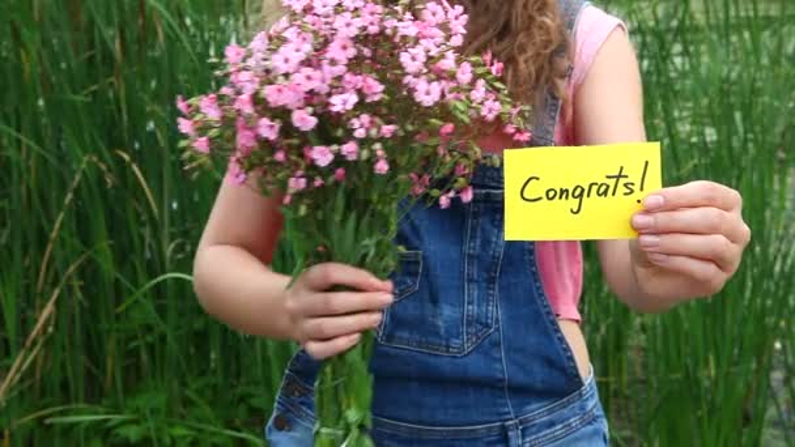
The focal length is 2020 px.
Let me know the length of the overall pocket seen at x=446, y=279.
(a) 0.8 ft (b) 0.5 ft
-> b
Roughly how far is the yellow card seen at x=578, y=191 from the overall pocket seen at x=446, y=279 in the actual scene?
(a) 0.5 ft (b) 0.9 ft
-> b
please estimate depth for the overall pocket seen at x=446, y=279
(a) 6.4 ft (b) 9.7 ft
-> a
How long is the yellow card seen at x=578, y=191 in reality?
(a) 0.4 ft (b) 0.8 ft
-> a
